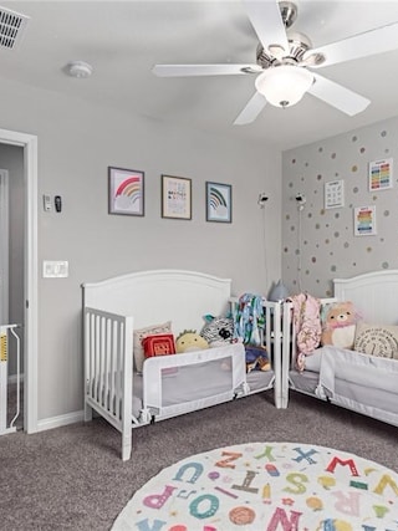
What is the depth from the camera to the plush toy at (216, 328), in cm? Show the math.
Edges: (199, 332), (233, 332)
Physical span parallel to the image plane ≈ 27.8 cm
Span in the image = 233 - 199 = 34 px
Focal length ≈ 390 px
Depth = focal length × physical span / span in the image = 390 × 27.8 / 34 = 318.9 cm
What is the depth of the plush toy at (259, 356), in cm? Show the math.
Edges: (250, 344), (250, 372)
Physical span parallel to the image plane ≈ 21.3 cm
Span in the image = 372 - 344 = 28 px
Depth = focal length × physical span / span in the image = 390 × 21.3 / 28 = 296.7 cm
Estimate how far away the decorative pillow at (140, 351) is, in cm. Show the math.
Edges: (171, 323), (134, 369)
Physical span parallel to the image plane ≈ 43.2 cm
Span in the image = √((171 - 134)² + (369 - 323)²) = 59 px
Depth = focal length × physical span / span in the image = 390 × 43.2 / 59 = 285.6 cm
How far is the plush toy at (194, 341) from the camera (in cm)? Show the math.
Edges: (175, 348), (208, 342)
Physical span parallel to the image plane ≈ 24.9 cm
Span in the image = √((208 - 175)² + (348 - 342)²) = 34 px
Depth = focal length × physical span / span in the image = 390 × 24.9 / 34 = 285.6 cm
